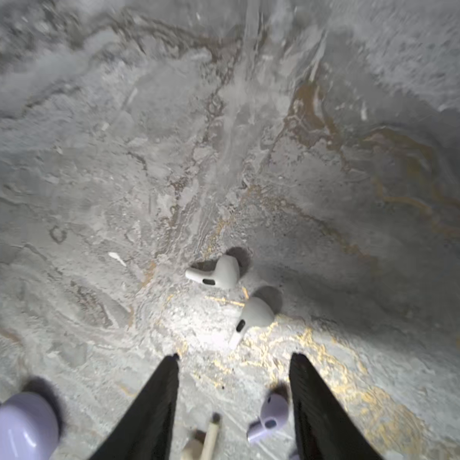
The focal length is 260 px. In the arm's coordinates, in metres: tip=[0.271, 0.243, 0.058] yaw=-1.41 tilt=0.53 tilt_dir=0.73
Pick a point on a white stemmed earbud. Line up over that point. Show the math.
White stemmed earbud: at (223, 278)
Where the gripper would land: (255, 326)
Gap right in the image ≈ -0.016 m
Gap up in the image ≈ 0.023 m
Image right, in the arm's axes = (cos(yaw), sin(yaw)) = (cos(-1.41), sin(-1.41)) = (0.160, -0.987)
Image up, in the arm's axes = (-sin(yaw), cos(yaw)) = (0.987, 0.160)
Move = gap right × image right + gap up × image up = -0.016 × (0.160, -0.987) + 0.023 × (0.987, 0.160) = (0.020, 0.019) m
Goal = tip + move = (0.271, 0.243) + (0.020, 0.019) = (0.291, 0.262) m
Distance to move = √(0.020² + 0.019²) = 0.028 m
Already lined up (within 0.02 m)? 0.028 ≥ 0.02, so no
